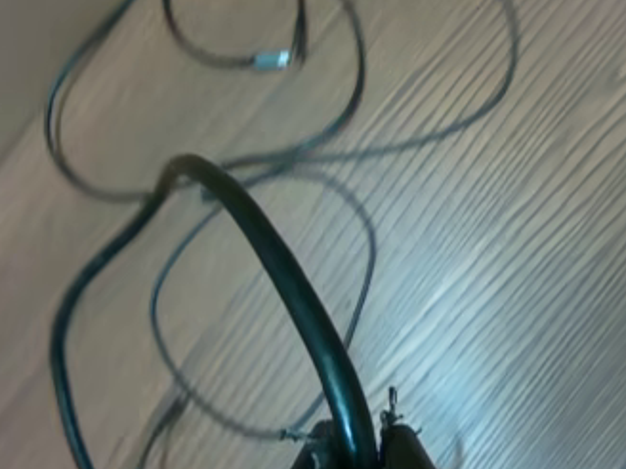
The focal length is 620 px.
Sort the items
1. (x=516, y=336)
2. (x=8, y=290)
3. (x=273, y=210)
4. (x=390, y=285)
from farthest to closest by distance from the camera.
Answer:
(x=8, y=290), (x=273, y=210), (x=390, y=285), (x=516, y=336)

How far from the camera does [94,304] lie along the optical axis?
20.62 inches

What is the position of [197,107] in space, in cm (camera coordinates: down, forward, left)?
(-10.6, 52.7, 9.4)

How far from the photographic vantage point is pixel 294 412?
455 mm

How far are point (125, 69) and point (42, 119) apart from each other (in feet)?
0.29

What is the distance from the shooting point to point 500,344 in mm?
417

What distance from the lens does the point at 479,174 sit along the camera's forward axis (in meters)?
0.44

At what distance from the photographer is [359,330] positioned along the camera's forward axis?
1.479 feet

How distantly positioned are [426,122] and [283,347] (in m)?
0.20

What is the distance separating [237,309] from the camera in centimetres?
48.4

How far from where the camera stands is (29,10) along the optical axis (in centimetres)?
51.0

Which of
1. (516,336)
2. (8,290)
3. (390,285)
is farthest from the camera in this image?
(8,290)

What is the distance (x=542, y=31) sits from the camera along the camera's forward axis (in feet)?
1.46

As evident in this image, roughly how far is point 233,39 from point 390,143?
168 millimetres

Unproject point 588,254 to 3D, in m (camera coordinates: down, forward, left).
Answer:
(0.014, 0.409, -0.190)

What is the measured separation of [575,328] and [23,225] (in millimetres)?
458

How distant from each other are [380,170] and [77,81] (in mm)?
292

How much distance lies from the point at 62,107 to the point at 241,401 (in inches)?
12.07

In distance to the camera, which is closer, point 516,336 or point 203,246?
point 516,336

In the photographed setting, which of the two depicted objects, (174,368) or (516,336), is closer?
(516,336)

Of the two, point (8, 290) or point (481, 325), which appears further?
point (8, 290)

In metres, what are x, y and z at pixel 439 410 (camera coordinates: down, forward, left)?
(0.122, 0.423, -0.089)

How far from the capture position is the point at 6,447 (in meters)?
0.53
